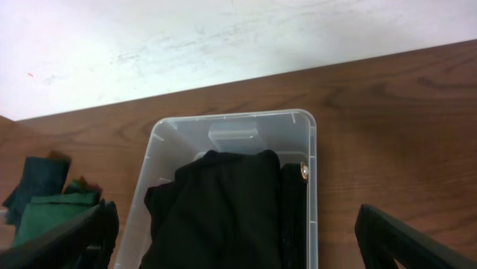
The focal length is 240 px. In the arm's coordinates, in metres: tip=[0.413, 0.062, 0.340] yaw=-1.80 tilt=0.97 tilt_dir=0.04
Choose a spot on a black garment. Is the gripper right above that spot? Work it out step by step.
Black garment: pixel (212, 209)
Spot straight below the gripper: (306, 248)
Error right in the image ≈ -0.120 m
Error up in the image ≈ 0.050 m
Image right, in the arm's axes = (cos(yaw), sin(yaw)) = (cos(-1.80), sin(-1.80)) = (-0.227, -0.974)
Image up, in the arm's axes = (-sin(yaw), cos(yaw)) = (0.974, -0.227)
Move = error right × image right + error up × image up = -0.120 × (-0.227, -0.974) + 0.050 × (0.974, -0.227) = (0.076, 0.106) m
Goal = tip + move = (0.413, 0.062) + (0.076, 0.106) = (0.489, 0.168) m
Distance to move = √(0.076² + 0.106²) = 0.130 m
Lined up (within 0.02 m)? 0.130 ≥ 0.02, so no
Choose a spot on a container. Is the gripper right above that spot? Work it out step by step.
Container: pixel (279, 131)
Spot straight below the gripper: (306, 248)
Error right in the image ≈ -0.026 m
Error up in the image ≈ 0.177 m
Image right, in the arm's axes = (cos(yaw), sin(yaw)) = (cos(-1.80), sin(-1.80)) = (-0.227, -0.974)
Image up, in the arm's axes = (-sin(yaw), cos(yaw)) = (0.974, -0.227)
Move = error right × image right + error up × image up = -0.026 × (-0.227, -0.974) + 0.177 × (0.974, -0.227) = (0.178, -0.015) m
Goal = tip + move = (0.413, 0.062) + (0.178, -0.015) = (0.591, 0.047) m
Distance to move = √(0.178² + (-0.015)²) = 0.179 m
Lined up (within 0.02 m)? 0.179 ≥ 0.02, so no
